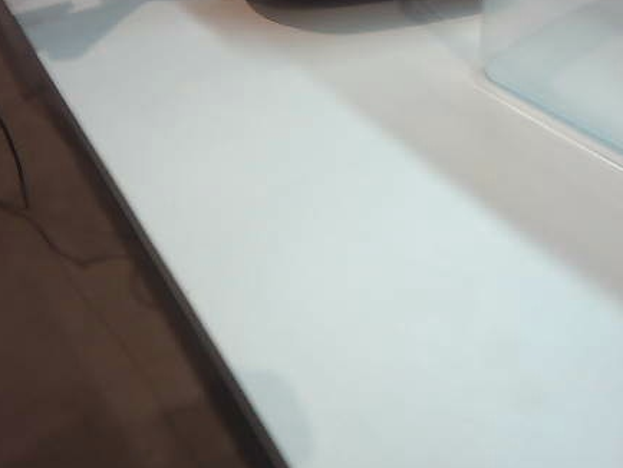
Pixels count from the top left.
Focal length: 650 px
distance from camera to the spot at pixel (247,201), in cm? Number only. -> 26
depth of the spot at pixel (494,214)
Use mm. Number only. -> 246
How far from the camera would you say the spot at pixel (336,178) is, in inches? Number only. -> 11
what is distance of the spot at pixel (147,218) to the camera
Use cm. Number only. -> 26
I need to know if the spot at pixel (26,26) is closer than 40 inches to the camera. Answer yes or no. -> yes
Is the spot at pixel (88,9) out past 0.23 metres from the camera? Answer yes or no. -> yes
